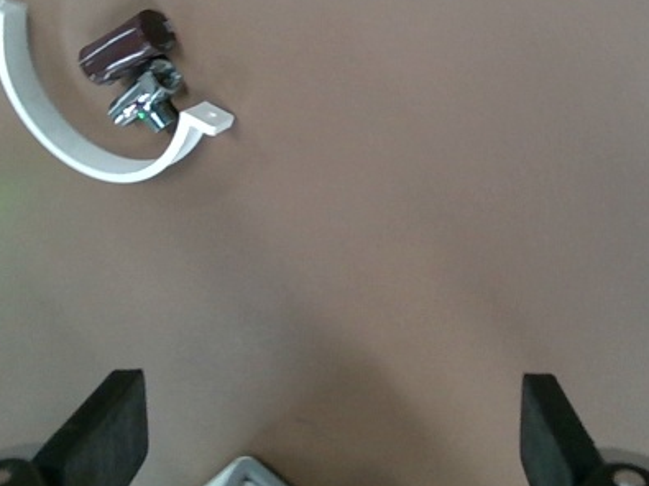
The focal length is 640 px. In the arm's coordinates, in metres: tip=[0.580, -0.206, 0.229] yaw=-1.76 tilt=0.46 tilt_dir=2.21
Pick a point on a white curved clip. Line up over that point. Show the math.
White curved clip: pixel (9, 15)
Where the gripper would land: (480, 115)
Gap right in the picture ≈ -0.322 m
Gap up in the picture ≈ 0.047 m
Picture right, in the arm's axes = (cos(yaw), sin(yaw)) = (cos(-1.76), sin(-1.76)) = (-0.188, -0.982)
Picture up, in the arm's axes = (-sin(yaw), cos(yaw)) = (0.982, -0.188)
Move = gap right × picture right + gap up × picture up = -0.322 × (-0.188, -0.982) + 0.047 × (0.982, -0.188) = (0.107, 0.307) m
New position = tip + move = (0.580, -0.206) + (0.107, 0.307) = (0.687, 0.101) m
Length of the move = √(0.107² + 0.307²) = 0.325 m
Lined up to begin with (within 0.02 m)? 0.325 ≥ 0.02, so no
